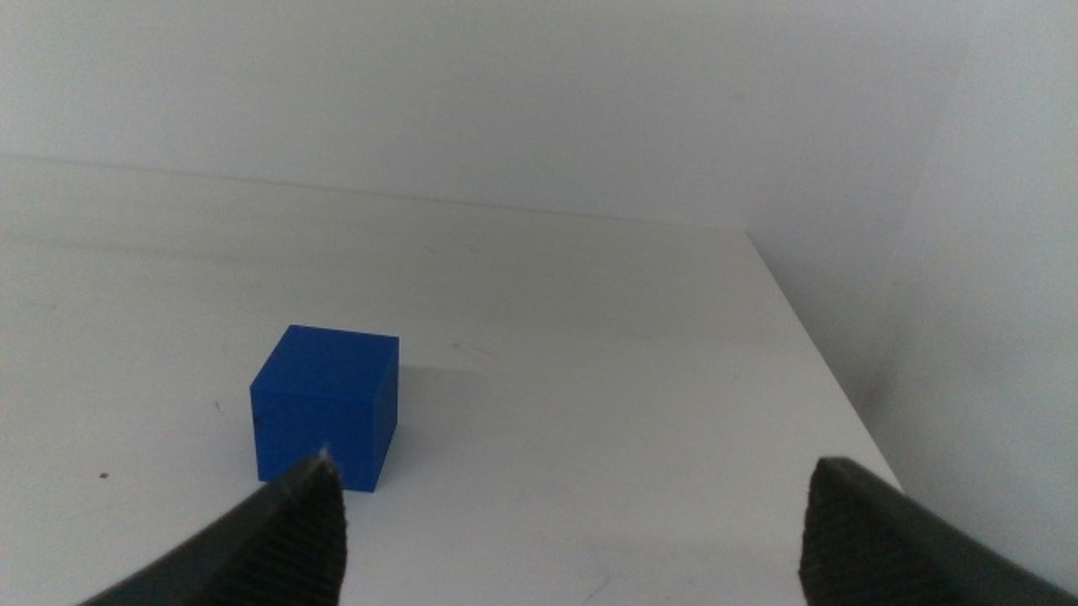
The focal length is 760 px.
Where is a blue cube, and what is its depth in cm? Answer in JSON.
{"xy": [329, 404], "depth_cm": 31.6}
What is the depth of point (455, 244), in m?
0.583
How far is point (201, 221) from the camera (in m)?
0.559
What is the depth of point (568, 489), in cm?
36.1
